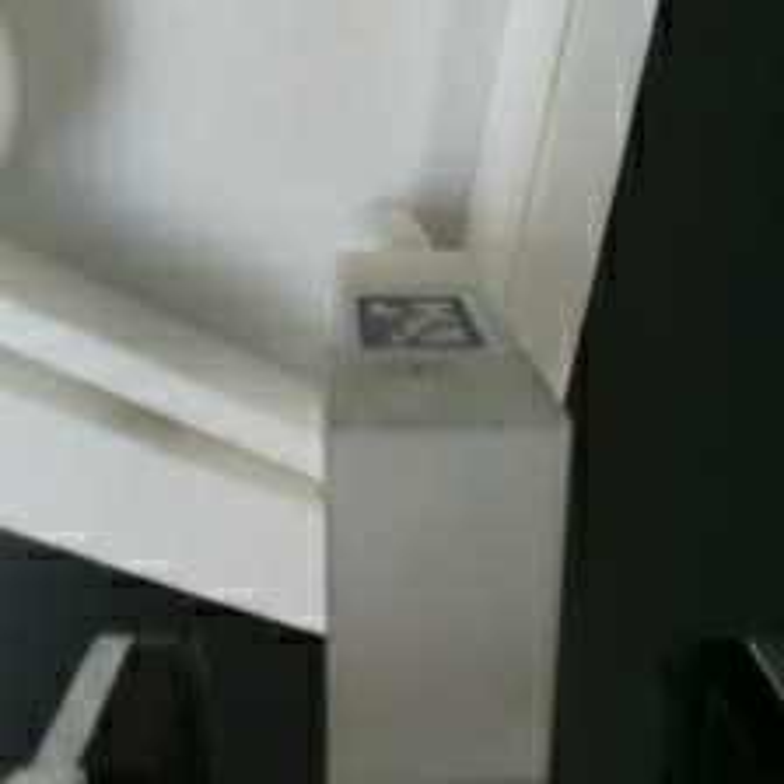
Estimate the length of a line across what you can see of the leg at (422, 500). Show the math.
Real size ≈ 3.3 cm
Edge pixels: (330, 500), (565, 500)
Size in pixels = 565 − 330 = 235 px
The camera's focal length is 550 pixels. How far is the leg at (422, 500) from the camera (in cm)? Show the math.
Distance from the camera = focal length × real size ÷ size in pixels = 550 × 3.3 ÷ 235 = 7.7 cm
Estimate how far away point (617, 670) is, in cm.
20.2
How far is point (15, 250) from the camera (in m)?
0.139
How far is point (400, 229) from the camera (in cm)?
14.9
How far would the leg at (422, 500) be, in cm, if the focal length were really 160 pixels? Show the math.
Distance from the camera = focal length × real size ÷ size in pixels = 160 × 3.3 ÷ 235 = 2.2 cm
